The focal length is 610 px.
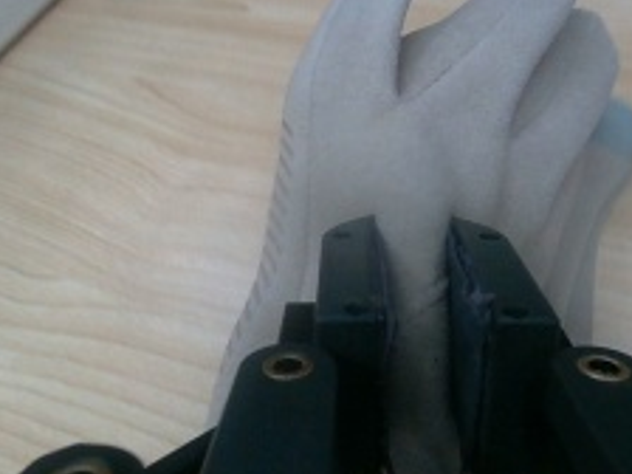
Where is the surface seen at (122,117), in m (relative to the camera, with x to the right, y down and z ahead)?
(-0.080, -0.050, 0.259)

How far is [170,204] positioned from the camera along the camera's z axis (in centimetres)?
22.7

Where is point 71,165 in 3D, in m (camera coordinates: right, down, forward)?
(-0.096, -0.028, 0.247)

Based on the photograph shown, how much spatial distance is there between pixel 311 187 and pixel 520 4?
0.202ft

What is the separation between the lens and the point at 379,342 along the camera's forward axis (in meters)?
0.071

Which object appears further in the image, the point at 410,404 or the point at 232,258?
the point at 232,258

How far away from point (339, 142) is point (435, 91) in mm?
19

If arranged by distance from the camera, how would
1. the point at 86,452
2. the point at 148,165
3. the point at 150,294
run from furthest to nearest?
the point at 148,165
the point at 150,294
the point at 86,452

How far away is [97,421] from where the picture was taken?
183 millimetres

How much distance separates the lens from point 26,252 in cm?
22.5

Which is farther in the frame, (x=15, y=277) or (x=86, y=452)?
(x=15, y=277)

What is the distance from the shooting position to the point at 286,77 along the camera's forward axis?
0.257m

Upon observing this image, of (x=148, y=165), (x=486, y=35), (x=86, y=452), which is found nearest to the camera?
(x=86, y=452)

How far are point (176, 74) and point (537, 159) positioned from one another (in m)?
0.192

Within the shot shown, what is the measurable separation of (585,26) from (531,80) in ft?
0.092

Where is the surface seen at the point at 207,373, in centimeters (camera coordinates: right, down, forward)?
(-3.2, 4.1, 18.6)

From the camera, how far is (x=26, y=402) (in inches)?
7.49

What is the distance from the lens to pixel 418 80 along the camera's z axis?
0.110 metres

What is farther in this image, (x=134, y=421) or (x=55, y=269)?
(x=55, y=269)

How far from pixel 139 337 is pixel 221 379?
0.037m

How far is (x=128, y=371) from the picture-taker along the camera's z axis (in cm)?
19.1

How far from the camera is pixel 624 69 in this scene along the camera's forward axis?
0.750 feet

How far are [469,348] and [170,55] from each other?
23.7cm
